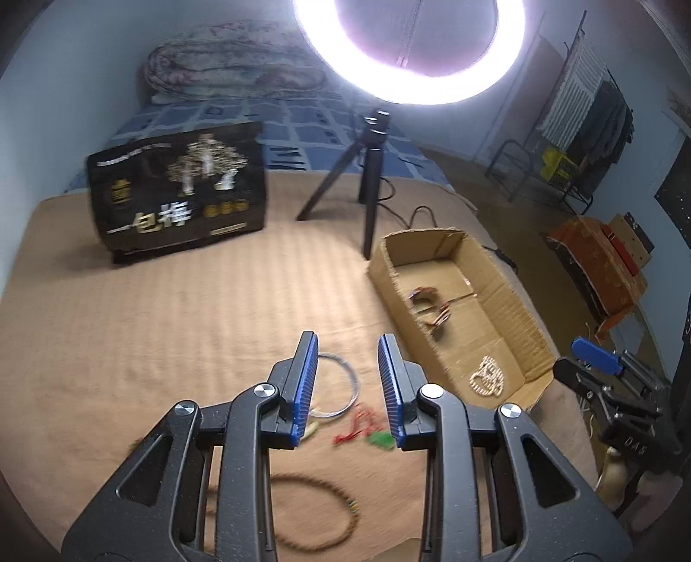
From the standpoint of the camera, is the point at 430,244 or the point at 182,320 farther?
the point at 430,244

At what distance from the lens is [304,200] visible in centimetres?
43.5

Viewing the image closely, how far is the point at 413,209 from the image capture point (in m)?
0.501

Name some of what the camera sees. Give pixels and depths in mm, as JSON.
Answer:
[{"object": "bed", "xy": [172, 324], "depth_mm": 245}]

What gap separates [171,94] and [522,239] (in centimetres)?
182.3

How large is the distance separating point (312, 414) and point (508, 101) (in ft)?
7.561

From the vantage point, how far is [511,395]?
11.01 inches

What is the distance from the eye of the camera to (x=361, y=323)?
1.017 feet

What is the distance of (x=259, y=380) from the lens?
0.238m

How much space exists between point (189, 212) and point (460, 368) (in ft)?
1.254

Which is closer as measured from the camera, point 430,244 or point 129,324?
point 129,324

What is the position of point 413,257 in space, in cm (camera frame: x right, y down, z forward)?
(9.8, -2.3, 37.9)

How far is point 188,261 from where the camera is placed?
0.990 ft

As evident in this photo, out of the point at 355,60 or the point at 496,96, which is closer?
the point at 355,60

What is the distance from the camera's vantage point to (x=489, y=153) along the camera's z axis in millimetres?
1853

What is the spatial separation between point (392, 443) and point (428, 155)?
183.1 centimetres

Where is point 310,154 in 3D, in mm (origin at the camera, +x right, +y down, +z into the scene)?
(-82, -277, 577)

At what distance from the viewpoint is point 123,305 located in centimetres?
23.5
